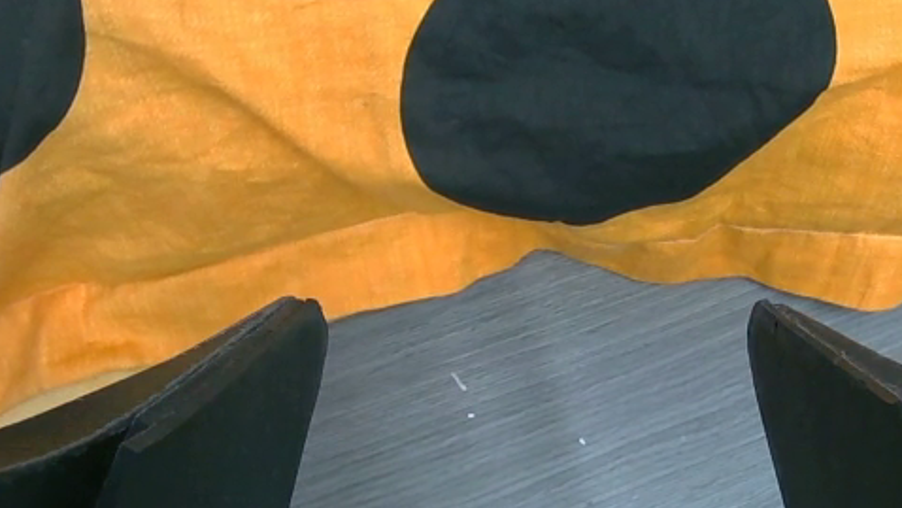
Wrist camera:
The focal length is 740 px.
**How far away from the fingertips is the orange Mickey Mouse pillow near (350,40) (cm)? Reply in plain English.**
Approximately 15.5 centimeters.

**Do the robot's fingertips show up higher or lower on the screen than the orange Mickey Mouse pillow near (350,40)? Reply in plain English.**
In the picture, the robot's fingertips appear lower than the orange Mickey Mouse pillow near (350,40).

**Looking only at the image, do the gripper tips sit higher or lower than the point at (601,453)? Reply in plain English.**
In the image, the gripper tips appear higher than the point at (601,453).

